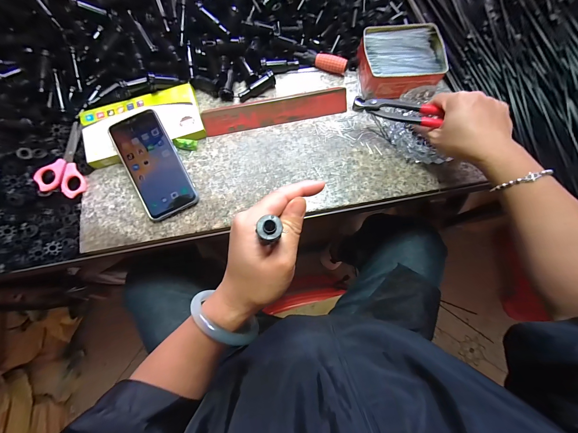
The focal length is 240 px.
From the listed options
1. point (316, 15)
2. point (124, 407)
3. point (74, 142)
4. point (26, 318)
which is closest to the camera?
point (124, 407)

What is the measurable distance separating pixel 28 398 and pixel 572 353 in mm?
1445

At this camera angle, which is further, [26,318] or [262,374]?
[26,318]

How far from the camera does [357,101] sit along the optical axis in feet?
1.12

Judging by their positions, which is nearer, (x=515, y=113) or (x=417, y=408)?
(x=417, y=408)

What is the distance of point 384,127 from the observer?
398 mm

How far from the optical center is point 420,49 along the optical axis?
404 mm

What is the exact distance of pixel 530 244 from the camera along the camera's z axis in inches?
10.56

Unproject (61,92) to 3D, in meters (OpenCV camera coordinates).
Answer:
(-0.364, -0.199, 0.390)

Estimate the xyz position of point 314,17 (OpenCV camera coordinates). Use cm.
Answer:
(4.5, -34.8, 42.7)

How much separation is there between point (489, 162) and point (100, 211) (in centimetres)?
52.2

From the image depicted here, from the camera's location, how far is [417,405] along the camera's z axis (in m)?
0.23

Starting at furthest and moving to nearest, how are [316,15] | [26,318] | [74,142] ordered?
1. [26,318]
2. [316,15]
3. [74,142]

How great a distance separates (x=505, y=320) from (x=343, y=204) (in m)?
1.10

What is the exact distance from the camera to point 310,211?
365 mm

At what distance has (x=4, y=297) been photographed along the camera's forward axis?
2.686ft

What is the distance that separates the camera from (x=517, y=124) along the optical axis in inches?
15.06

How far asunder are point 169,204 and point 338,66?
0.35 metres

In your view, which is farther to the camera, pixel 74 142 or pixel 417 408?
pixel 74 142

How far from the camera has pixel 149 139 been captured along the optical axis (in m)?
0.36

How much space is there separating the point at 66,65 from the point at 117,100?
0.09 m

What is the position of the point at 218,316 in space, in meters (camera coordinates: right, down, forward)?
(-0.061, 0.086, 0.211)

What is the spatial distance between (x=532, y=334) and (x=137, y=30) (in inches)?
26.12
